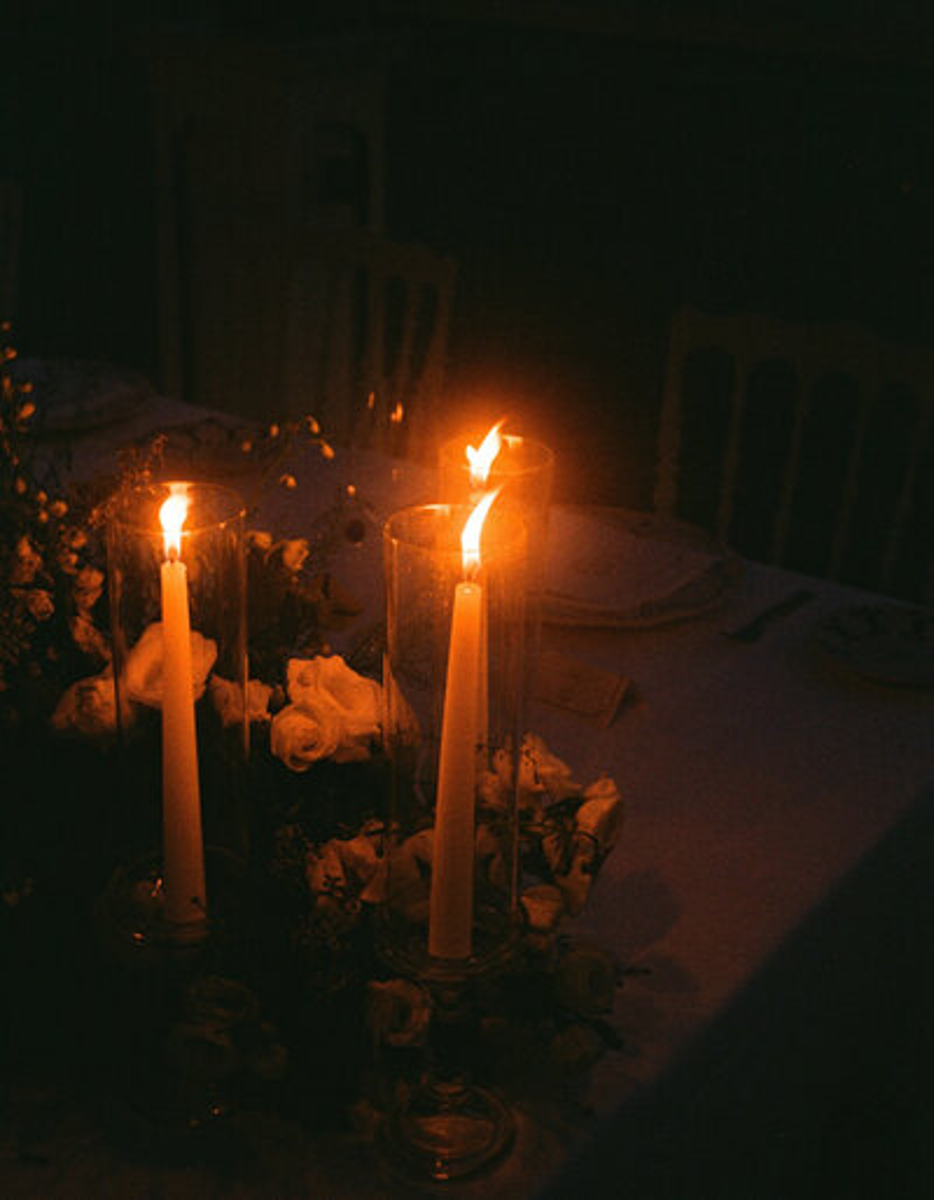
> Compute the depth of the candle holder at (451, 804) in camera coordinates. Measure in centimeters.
About 124.4 centimeters
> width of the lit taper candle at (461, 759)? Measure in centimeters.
About 2.0 centimeters
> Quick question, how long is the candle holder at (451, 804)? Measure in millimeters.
About 428 millimeters
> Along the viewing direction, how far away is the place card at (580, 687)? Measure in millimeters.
About 1749 millimeters
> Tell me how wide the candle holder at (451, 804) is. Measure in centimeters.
About 7.7 centimeters
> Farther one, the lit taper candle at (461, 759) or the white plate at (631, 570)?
The white plate
